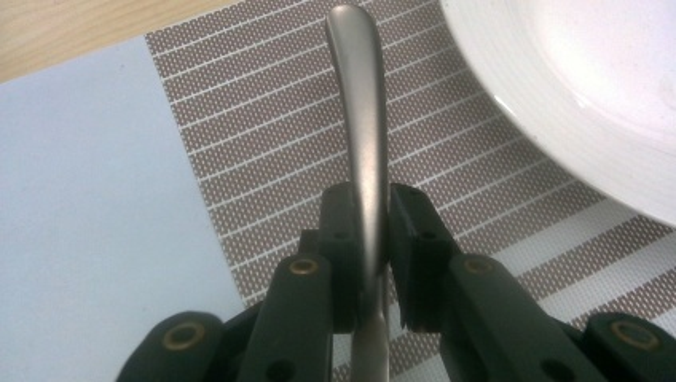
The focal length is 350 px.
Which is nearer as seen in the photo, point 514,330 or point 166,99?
point 514,330

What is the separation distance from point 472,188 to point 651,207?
55 mm

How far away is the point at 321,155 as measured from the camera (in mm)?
144

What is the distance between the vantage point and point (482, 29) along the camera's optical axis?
0.399ft

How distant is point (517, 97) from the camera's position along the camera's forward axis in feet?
0.375

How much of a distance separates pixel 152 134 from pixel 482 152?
0.139 metres

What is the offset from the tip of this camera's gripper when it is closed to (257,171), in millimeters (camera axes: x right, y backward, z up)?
(-43, -29, 16)

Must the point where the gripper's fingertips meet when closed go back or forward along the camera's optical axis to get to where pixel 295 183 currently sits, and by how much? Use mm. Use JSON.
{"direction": "forward", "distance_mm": 27}

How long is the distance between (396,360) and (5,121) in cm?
18.8

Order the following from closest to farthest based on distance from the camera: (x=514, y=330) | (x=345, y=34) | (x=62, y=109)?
(x=514, y=330)
(x=345, y=34)
(x=62, y=109)

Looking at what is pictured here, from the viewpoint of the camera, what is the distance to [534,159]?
0.143 m

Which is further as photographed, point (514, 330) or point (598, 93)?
point (598, 93)

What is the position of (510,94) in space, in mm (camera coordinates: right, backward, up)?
(57, -114, 32)

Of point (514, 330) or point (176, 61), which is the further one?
point (176, 61)

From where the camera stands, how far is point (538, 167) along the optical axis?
14.2 cm

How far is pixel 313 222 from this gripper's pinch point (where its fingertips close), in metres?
0.031

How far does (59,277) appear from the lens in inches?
5.22

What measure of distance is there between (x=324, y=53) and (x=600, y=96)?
0.118 metres

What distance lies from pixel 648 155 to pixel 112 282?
198 mm

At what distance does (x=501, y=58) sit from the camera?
12.0 centimetres

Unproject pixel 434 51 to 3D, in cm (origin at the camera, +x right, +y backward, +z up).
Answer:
(4.3, -15.5, 6.3)

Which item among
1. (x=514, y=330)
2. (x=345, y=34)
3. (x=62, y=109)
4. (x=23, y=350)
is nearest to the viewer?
(x=514, y=330)

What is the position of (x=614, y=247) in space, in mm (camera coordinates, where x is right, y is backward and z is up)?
(109, -135, -22)

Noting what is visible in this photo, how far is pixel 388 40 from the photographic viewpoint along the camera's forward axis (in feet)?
0.513

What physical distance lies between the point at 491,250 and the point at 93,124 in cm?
17.3

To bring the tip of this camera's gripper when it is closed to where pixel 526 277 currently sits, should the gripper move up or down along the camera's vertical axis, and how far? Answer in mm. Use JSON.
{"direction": "down", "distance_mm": 26}

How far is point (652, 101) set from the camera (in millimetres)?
143
